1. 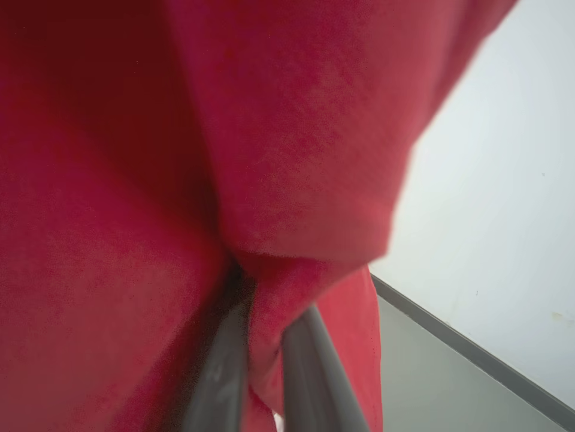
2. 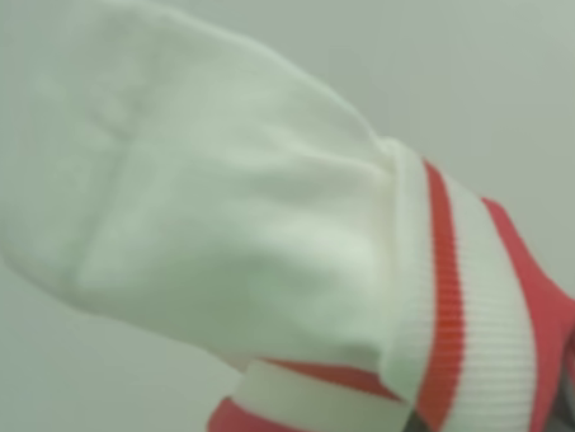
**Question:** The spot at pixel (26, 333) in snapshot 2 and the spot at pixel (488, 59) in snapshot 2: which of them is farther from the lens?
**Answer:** spot at pixel (488, 59) in snapshot 2

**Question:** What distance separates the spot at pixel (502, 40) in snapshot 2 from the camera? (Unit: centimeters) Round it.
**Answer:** 94

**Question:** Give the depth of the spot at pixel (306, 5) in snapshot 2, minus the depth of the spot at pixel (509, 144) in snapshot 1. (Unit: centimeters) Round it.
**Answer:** 26

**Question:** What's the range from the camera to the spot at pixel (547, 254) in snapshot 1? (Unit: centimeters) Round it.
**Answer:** 46

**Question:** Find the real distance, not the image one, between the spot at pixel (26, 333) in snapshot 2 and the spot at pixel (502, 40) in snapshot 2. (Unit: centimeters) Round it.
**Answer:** 74

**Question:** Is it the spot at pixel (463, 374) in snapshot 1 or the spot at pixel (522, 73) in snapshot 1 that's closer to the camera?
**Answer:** spot at pixel (522, 73) in snapshot 1

